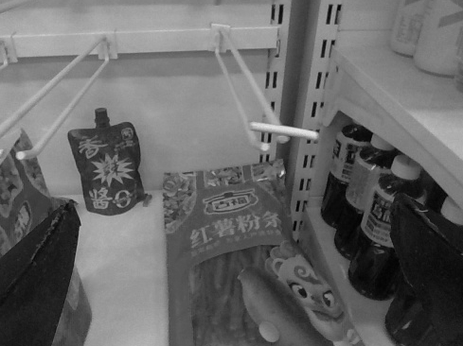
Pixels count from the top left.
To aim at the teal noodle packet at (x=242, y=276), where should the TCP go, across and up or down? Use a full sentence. To point right at the teal noodle packet at (x=242, y=276), I need to shift 4.4 cm right and 28.9 cm down.
